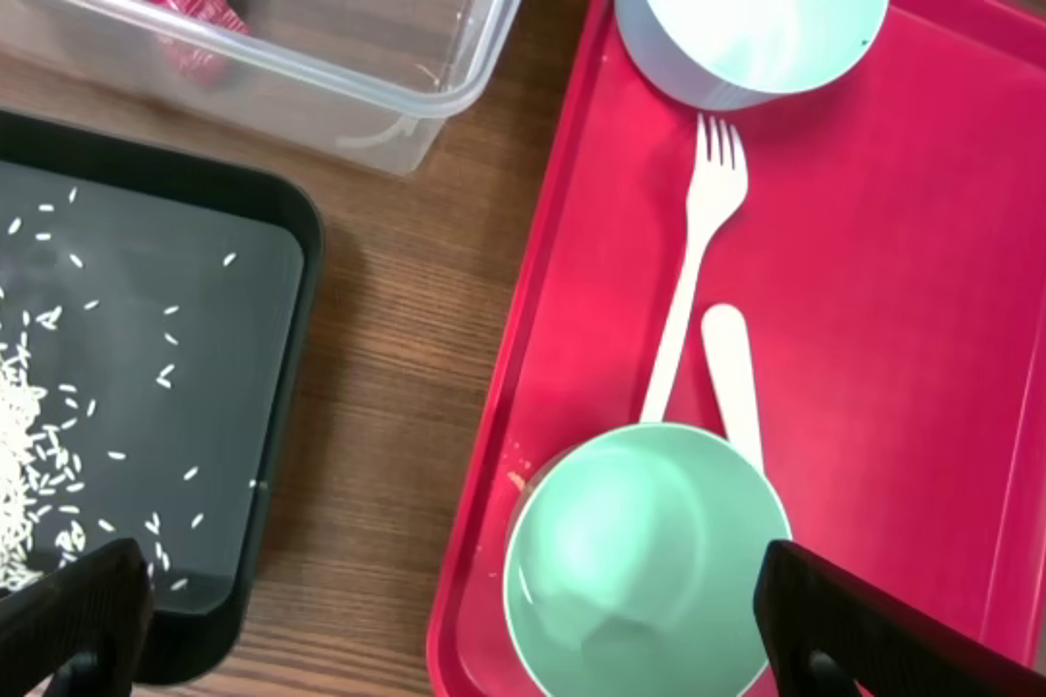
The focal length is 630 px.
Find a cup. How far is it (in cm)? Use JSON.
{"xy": [731, 55], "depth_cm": 30.5}
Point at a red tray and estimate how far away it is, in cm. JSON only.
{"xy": [890, 262], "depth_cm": 32.0}
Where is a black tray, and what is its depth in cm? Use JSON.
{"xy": [171, 210], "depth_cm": 26.0}
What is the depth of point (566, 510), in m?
0.280
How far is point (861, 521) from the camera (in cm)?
31.0
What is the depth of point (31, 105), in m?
0.255
